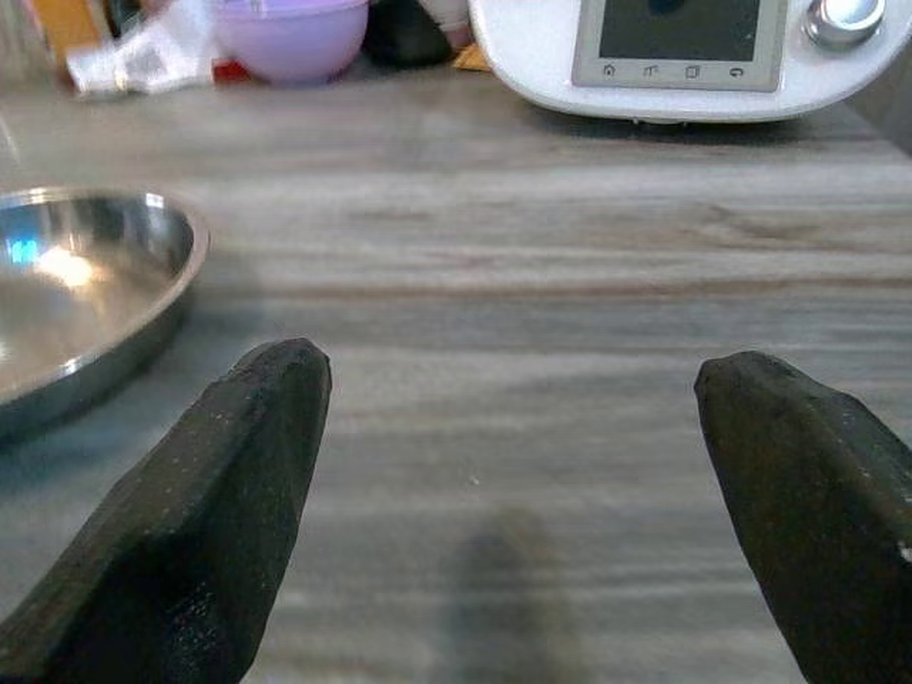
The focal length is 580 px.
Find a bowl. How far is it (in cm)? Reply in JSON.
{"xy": [287, 42], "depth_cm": 48.2}
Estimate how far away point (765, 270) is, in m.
0.242
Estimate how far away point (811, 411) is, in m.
0.074
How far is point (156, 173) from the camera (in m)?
0.363
